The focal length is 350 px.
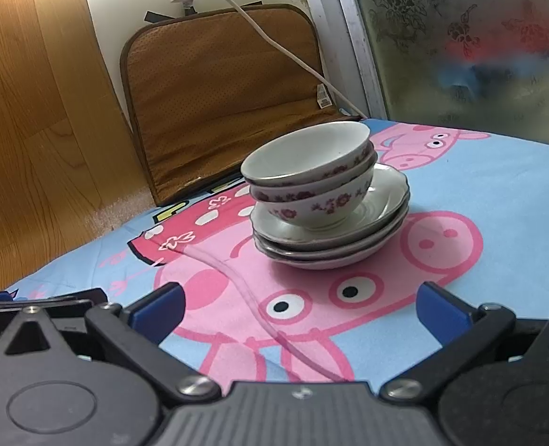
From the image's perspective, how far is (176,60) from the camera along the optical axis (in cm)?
52.4

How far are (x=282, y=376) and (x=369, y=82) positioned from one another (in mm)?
641

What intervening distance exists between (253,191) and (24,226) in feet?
1.605

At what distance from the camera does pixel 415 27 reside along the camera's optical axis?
50.6cm

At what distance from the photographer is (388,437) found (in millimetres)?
42

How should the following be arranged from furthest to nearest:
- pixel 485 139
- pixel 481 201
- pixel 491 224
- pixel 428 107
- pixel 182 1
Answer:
pixel 428 107 → pixel 182 1 → pixel 485 139 → pixel 481 201 → pixel 491 224

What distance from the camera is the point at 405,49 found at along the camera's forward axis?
554mm

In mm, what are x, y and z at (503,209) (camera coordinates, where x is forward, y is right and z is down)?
(230, 175, -8)

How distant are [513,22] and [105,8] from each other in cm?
63.4

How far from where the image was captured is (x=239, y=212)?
14.84 inches

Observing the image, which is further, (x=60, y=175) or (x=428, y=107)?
(x=428, y=107)

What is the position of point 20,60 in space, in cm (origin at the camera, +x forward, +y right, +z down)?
(41.4, -41.7, -25.1)

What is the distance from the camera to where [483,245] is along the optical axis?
207 millimetres

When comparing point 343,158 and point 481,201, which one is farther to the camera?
point 481,201

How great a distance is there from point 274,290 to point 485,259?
0.468 feet

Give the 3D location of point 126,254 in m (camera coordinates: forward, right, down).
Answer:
(0.382, -0.171, 0.038)

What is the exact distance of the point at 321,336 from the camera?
0.626 ft

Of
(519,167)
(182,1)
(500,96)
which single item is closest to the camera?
(519,167)

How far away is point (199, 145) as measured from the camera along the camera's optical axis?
58.5 centimetres

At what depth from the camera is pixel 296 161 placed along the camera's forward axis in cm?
26.7

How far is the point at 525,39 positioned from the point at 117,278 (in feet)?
1.944

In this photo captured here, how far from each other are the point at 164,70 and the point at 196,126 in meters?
0.113

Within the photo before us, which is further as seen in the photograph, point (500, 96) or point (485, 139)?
point (500, 96)
